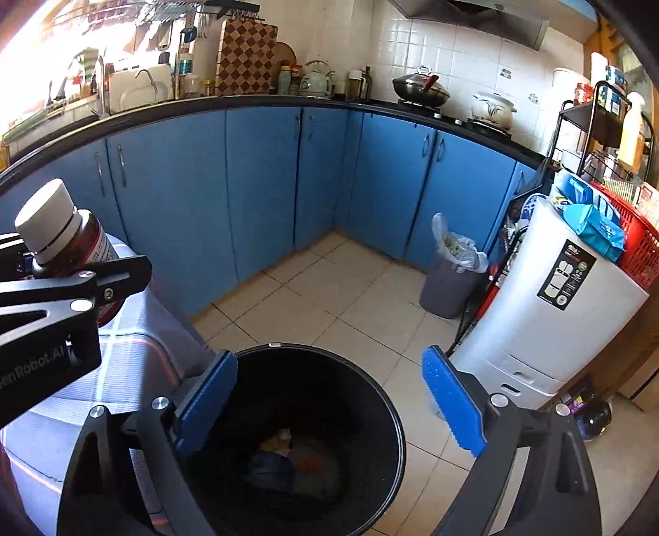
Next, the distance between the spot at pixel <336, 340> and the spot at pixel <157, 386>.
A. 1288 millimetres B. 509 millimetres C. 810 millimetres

C

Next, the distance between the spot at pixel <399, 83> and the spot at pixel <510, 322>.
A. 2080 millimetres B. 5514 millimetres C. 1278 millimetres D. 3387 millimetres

C

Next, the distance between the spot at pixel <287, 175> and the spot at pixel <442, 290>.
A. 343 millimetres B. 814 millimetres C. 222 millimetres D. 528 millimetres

B

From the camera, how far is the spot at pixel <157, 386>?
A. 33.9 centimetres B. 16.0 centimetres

B

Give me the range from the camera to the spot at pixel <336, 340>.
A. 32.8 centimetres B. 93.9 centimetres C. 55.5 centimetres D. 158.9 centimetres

B

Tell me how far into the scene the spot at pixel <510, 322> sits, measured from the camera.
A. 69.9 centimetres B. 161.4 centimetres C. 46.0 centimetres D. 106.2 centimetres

C

